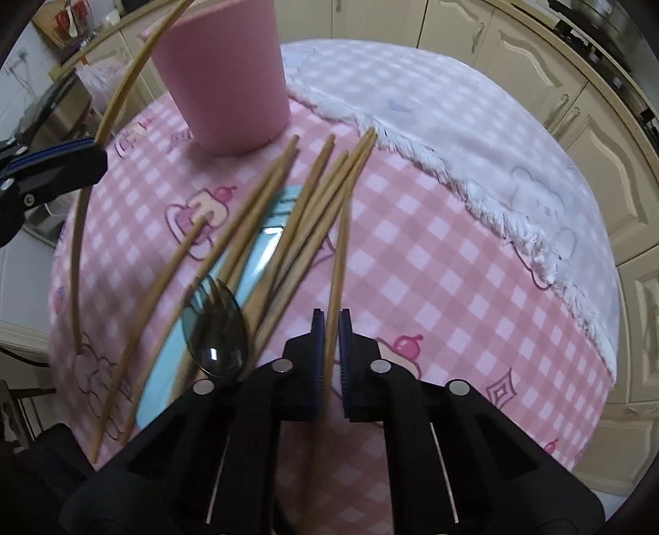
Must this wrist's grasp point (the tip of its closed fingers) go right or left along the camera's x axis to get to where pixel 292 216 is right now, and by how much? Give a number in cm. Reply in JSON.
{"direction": "left", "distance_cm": 2.3}

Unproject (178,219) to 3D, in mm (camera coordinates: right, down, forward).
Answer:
(-103, -23, 148)

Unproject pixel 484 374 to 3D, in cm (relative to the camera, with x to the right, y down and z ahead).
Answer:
(8.8, 7.0, 11.5)

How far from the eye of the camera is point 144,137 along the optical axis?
0.179 meters

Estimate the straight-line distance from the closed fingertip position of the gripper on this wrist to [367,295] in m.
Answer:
0.023

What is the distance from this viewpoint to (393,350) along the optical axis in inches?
4.82

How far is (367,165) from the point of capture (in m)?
0.160

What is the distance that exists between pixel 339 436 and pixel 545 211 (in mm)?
211

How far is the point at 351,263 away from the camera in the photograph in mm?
138

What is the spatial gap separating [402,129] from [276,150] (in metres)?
0.094

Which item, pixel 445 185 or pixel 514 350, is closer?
pixel 514 350

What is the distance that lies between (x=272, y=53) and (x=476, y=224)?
0.168 m

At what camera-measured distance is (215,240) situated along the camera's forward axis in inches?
5.62

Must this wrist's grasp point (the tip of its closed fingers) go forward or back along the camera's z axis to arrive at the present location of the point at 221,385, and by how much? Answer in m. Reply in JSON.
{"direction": "back", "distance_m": 0.061}

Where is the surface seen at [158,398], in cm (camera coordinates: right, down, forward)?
(-10.2, 8.6, 10.5)

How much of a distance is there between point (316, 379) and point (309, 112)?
18.6cm

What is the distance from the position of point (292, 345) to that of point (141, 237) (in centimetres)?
13.8

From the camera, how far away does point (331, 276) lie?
136 millimetres

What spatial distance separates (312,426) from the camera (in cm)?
10.8

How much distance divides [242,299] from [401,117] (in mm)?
172

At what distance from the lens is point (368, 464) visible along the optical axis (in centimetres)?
10.0

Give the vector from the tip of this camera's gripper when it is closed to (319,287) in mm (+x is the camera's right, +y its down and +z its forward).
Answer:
(-8, -18, 5)

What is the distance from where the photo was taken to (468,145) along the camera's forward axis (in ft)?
0.547

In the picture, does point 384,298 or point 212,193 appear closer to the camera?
point 384,298

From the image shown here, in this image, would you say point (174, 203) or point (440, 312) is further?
point (174, 203)
